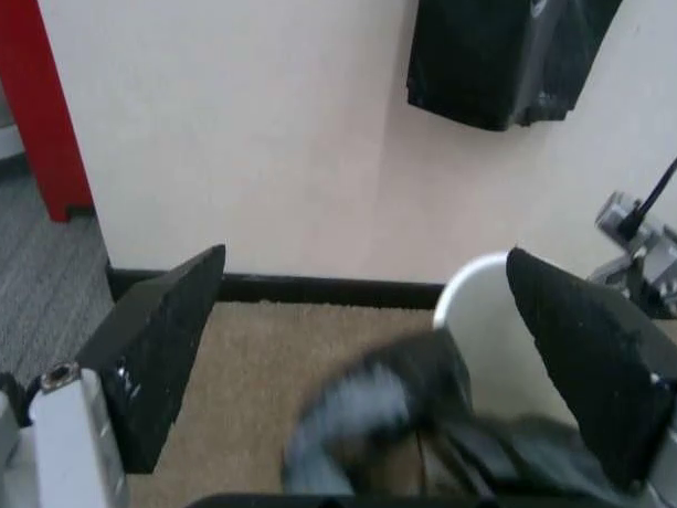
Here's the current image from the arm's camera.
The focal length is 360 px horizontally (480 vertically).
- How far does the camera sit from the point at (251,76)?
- Around 48.0cm.
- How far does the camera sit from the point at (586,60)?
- Around 48.4cm.
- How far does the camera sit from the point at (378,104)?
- Around 51.8cm.
